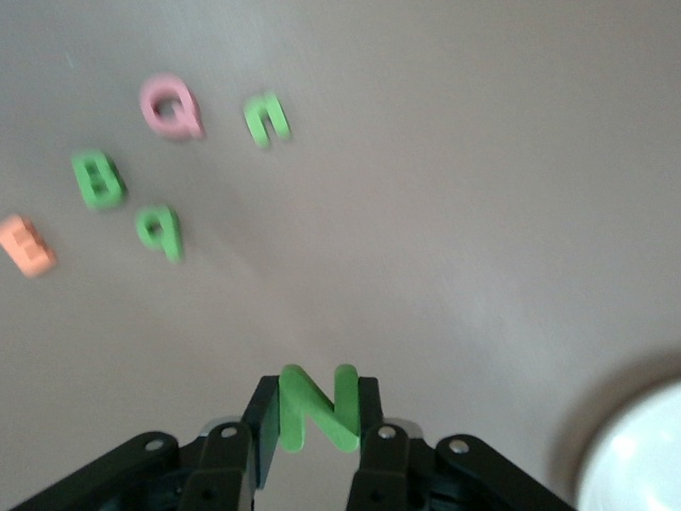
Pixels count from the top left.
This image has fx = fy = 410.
(1) Which would the camera see as farther away: the orange letter seen at x=27, y=244 or point x=313, y=449? Answer in JSON.
Solution: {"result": "point x=313, y=449"}
(2) What's the range from the camera to point x=105, y=263 (cm)? Answer in JSON.
Solution: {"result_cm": 27.7}
(3) From this vantage point, how far off is the pink letter seen at x=169, y=105 (cm)? Answer in JSON.
Solution: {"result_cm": 25.9}
(4) is point x=256, y=116 further away than 57 cm from cam
Answer in JSON.
Solution: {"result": false}
(5) Depth of point x=403, y=412 from the viewer (cm)? Answer in JSON.
Solution: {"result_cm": 30.8}
(6) Say the depth of point x=540, y=44. (in cm) Answer in JSON.
Solution: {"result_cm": 26.2}
